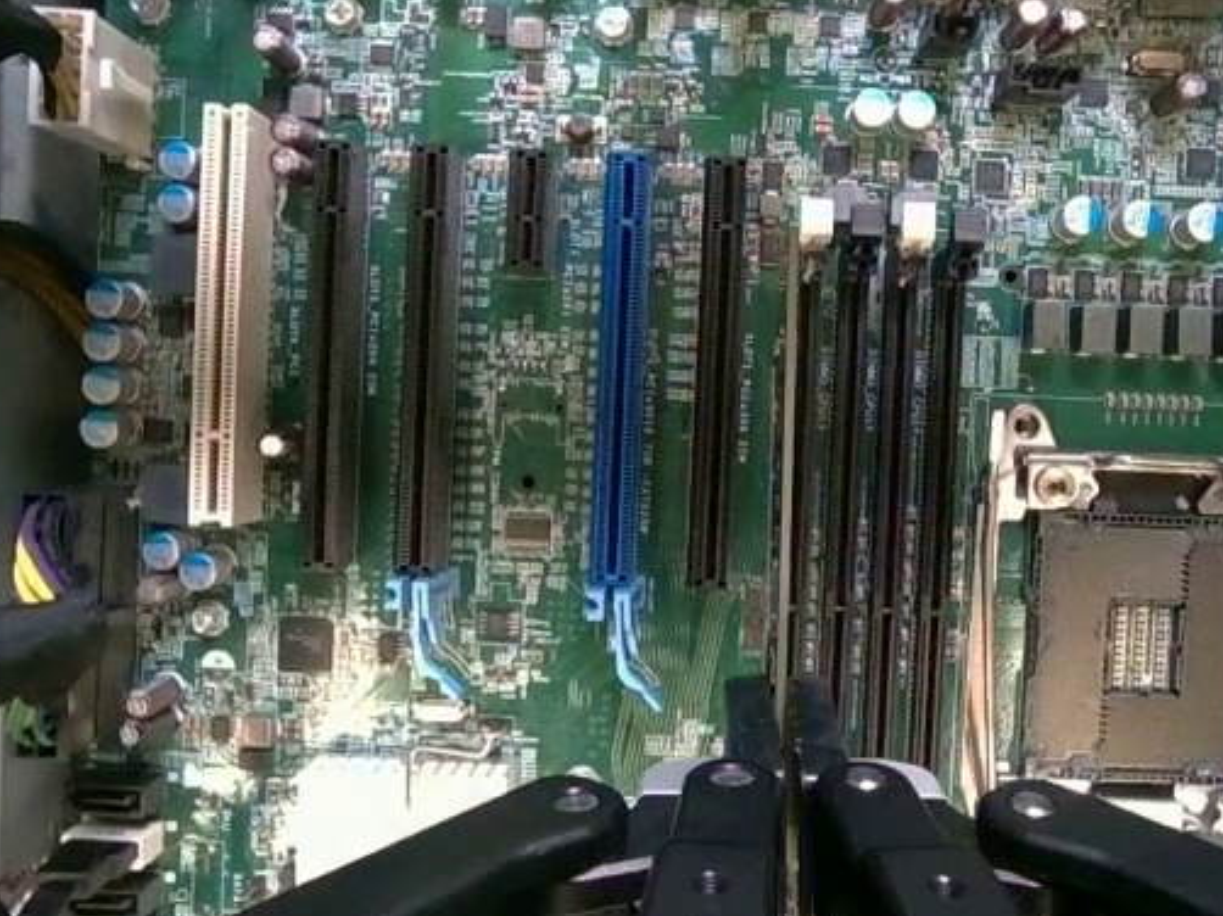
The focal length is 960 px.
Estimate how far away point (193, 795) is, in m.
0.206
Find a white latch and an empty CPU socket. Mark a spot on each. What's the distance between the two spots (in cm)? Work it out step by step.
White latch: pixel (814, 218), depth: about 18.7 cm
Empty CPU socket: pixel (1143, 634), depth: about 20.7 cm
Offset in the image plane: about 11.3 cm
Depth offset = 20.7 - 18.7 = 2.0 cm
Total distance = sqrt(offset in the image plane^2 + depth offset^2) = sqrt(11.3^2 + 2.0^2) = 11.5 cm
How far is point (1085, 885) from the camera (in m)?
0.094
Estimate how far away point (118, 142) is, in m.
0.192
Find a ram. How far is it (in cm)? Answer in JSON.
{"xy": [795, 478], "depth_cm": 20.4}
